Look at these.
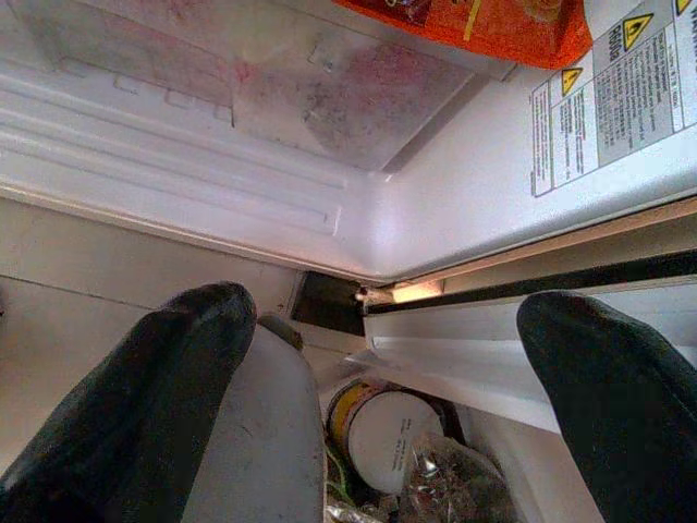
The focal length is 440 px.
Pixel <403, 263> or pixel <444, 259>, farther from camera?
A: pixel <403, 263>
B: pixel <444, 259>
A: pixel <403, 263>
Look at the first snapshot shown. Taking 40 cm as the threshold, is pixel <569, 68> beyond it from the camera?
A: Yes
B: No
B: No
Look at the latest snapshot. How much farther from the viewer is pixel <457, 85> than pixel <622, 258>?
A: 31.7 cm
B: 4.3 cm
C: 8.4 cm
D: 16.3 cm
C: 8.4 cm
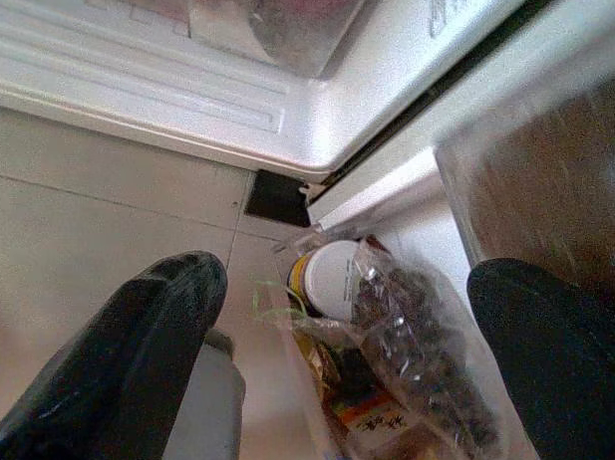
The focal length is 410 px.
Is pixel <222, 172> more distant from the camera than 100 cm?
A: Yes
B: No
B: No
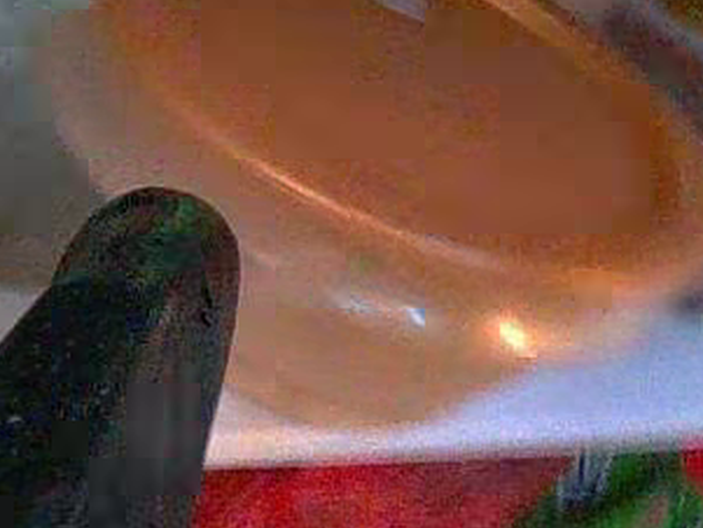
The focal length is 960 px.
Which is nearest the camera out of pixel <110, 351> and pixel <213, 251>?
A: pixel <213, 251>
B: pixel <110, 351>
B: pixel <110, 351>
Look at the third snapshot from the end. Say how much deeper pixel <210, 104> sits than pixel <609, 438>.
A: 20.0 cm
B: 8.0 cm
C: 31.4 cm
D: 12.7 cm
C: 31.4 cm
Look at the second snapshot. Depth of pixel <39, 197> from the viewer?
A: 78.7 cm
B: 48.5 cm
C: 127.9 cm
B: 48.5 cm
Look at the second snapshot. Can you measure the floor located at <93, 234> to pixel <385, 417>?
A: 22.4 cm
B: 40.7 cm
B: 40.7 cm
